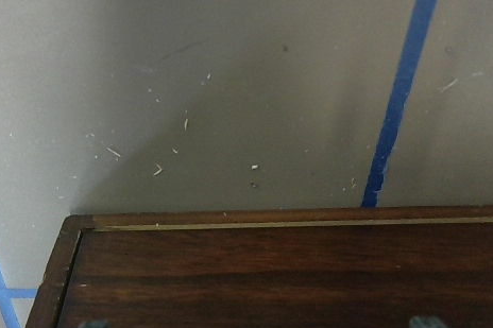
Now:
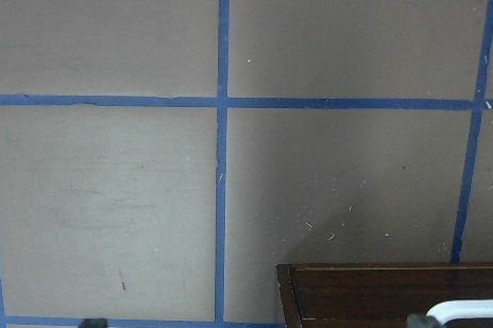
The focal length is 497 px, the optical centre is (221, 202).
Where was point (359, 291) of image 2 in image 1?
[182, 292]
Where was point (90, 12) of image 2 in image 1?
out of view
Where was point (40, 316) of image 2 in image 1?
out of view
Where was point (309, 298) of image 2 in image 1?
[83, 317]
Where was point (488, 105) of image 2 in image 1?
out of view
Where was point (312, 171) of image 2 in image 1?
[102, 55]
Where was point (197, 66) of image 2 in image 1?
out of view
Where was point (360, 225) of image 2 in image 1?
[207, 152]
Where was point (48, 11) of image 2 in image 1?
out of view
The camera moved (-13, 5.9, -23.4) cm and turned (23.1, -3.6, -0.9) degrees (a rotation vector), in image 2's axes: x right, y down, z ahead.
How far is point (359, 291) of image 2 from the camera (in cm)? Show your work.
Match in image 1: (182, 292)
Lens distortion: small
Without the rotation = (182, 292) rotated by (-23.1, 3.6, 0.9) degrees = (206, 528)
Shift in y = 528 - 291 = 237 px
Pixels from centre = 528 - 202 = 326 px
Depth = (focal length * move down - pixels from centre * move ahead) / shift = (497 * 5.9 - 326 * (-23.4)) / 237 = (2932.3 - (-7628.4)) / 237 = 10560.7 / 237 = 44.6 cm
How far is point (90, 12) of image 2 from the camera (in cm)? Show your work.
Match in image 1: out of view, so can't triangulate
Depth by eye: about 45.6 cm
